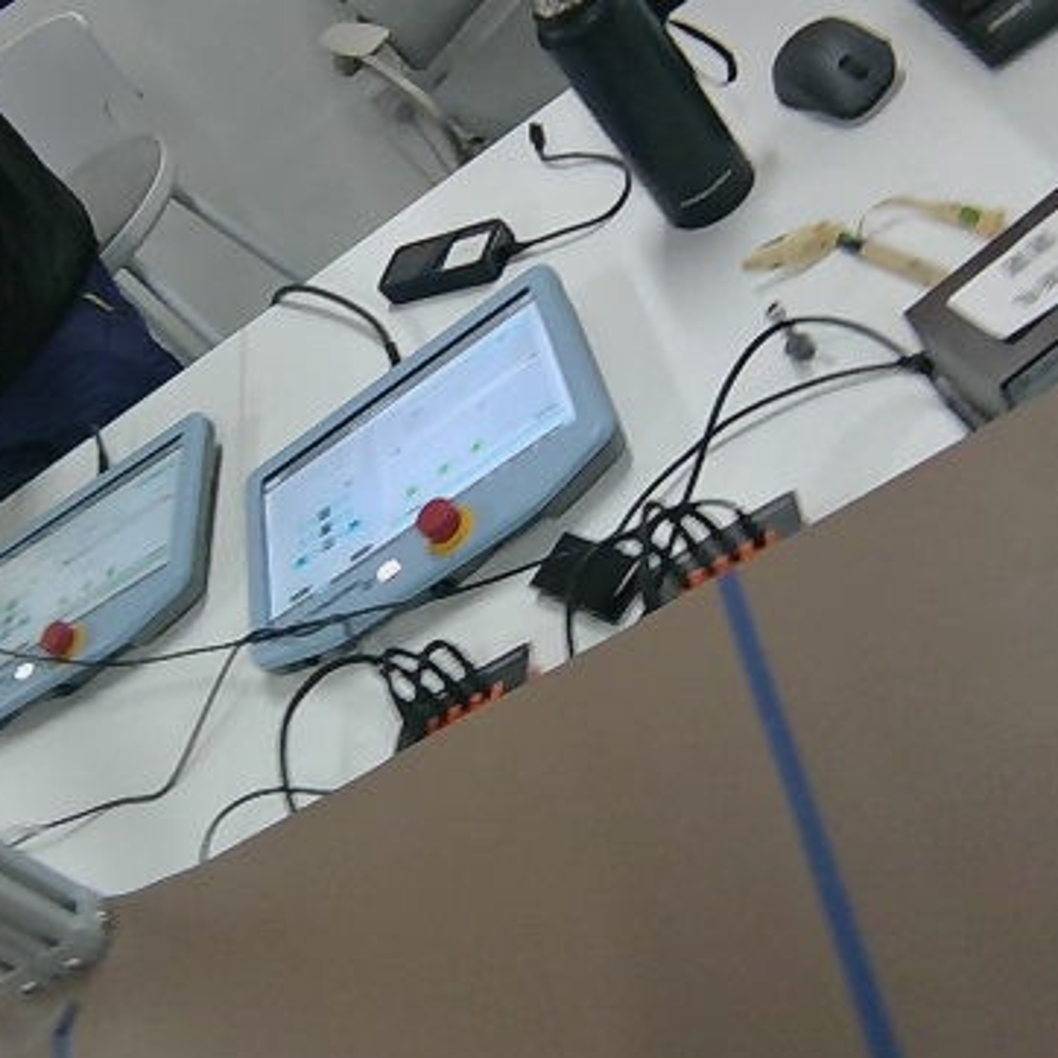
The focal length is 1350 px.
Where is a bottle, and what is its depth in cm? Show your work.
Pixel: (603, 30)
Opposite edges: (585, 104), (670, 42)
Size in the image = sqrt((670 - 585)^2 + (104 - 42)^2) = 105 px
Physical size: about 6.6 cm
Distance from the camera = focal length * physical size / size in the image = 1350 * 6.6 / 105 = 84.9 cm
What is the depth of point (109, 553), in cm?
114.5
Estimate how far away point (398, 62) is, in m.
2.109
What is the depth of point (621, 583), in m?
0.768
